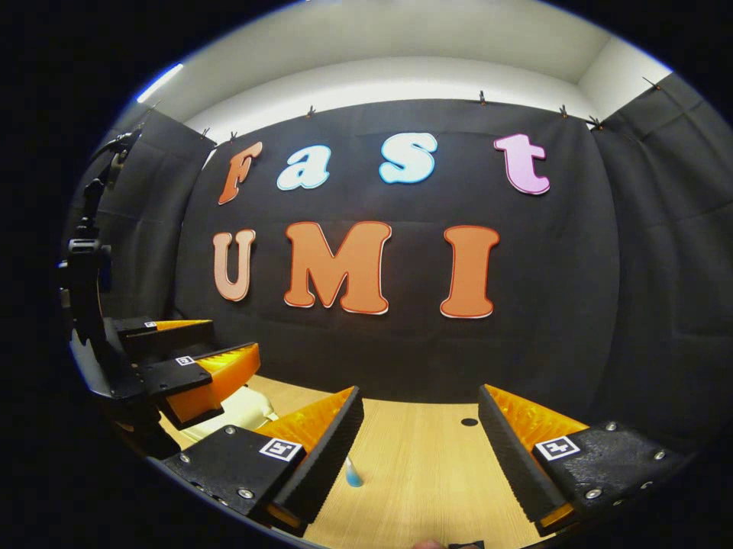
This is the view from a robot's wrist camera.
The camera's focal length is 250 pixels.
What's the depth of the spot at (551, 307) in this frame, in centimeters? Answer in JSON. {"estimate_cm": 53.8}
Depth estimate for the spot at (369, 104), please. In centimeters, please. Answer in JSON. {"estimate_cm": 75.3}
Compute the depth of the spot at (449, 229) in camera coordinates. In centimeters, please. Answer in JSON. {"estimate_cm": 63.0}
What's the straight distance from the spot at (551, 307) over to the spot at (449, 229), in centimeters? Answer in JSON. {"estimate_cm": 39.6}
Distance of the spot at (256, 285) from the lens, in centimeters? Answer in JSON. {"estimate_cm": 81.5}
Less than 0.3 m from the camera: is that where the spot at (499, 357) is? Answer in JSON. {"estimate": false}
